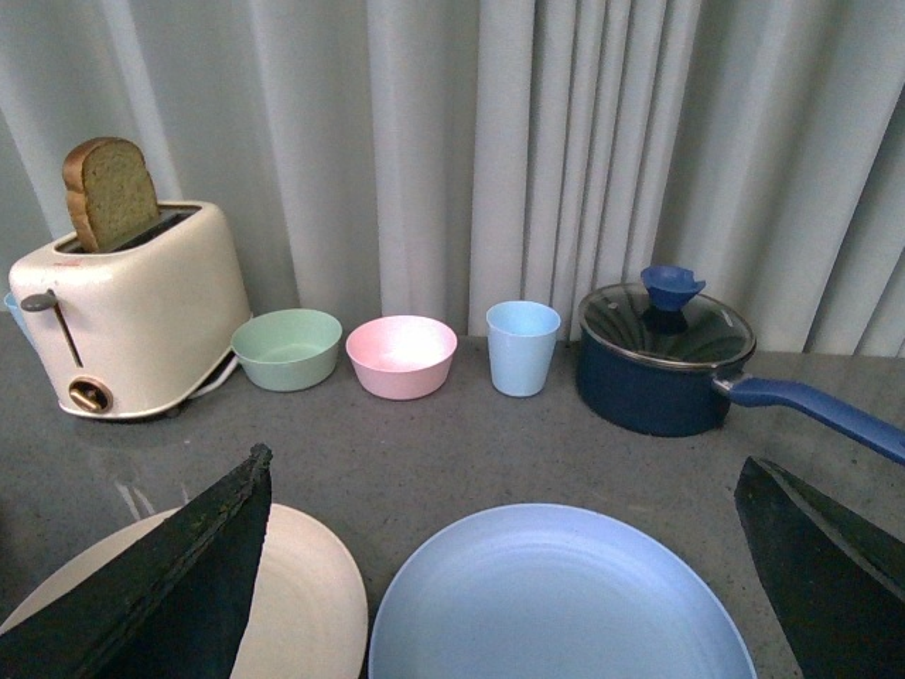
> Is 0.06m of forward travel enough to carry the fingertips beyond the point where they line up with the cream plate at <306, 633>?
No.
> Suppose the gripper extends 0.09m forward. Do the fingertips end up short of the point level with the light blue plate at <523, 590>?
Yes.
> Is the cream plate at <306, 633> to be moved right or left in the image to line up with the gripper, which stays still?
right
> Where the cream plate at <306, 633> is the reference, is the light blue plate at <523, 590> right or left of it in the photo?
right
